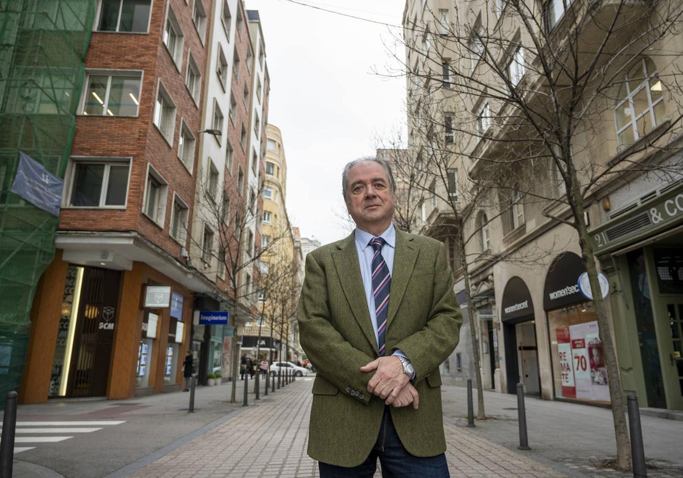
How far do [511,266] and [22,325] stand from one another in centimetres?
1602

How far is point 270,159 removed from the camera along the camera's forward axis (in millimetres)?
61062

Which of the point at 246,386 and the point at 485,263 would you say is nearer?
the point at 246,386

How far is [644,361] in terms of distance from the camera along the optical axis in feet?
35.7

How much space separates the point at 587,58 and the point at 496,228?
9.38 m

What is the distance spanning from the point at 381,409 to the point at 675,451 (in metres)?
6.53

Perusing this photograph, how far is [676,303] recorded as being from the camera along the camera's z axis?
10602 millimetres

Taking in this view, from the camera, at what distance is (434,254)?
2.25 m

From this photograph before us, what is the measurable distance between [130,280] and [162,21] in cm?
940

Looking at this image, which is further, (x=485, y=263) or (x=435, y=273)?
(x=485, y=263)

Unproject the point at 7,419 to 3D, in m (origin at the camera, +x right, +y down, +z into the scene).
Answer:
(-2.54, 1.37, 3.56)

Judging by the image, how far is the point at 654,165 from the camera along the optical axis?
20.6 ft

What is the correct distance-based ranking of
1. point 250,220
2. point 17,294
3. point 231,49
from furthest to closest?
point 231,49 → point 250,220 → point 17,294

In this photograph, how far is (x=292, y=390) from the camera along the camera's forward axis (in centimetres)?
2328

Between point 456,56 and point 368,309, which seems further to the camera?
point 456,56

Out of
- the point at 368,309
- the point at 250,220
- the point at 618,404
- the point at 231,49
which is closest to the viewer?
the point at 368,309

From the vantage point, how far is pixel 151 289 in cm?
1634

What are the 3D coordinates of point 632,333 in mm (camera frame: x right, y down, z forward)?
(6943, 2246, 11125)

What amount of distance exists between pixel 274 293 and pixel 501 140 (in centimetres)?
2595

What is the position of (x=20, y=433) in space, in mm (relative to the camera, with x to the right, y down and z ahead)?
(-5554, 3376, 8078)

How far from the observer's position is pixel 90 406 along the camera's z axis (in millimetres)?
12898

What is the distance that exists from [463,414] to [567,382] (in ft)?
16.0

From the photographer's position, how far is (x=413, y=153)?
1520 centimetres
